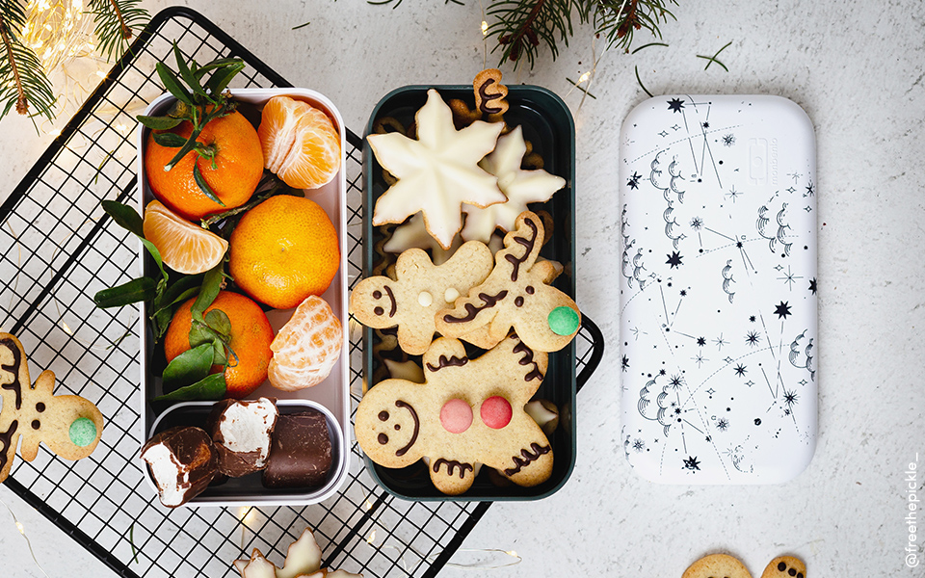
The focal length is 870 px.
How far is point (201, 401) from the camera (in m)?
0.359
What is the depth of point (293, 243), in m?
0.350
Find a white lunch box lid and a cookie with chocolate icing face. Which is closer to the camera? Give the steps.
White lunch box lid: at (718, 288), depth: about 44.1 cm
Cookie with chocolate icing face: at (461, 416), depth: about 36.2 cm
Comparison: 36.2 < 44.1
Answer: cookie with chocolate icing face
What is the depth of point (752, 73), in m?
0.450
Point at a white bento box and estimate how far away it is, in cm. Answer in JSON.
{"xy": [289, 400], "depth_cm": 37.0}
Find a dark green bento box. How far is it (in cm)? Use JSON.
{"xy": [560, 371], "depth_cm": 40.6}
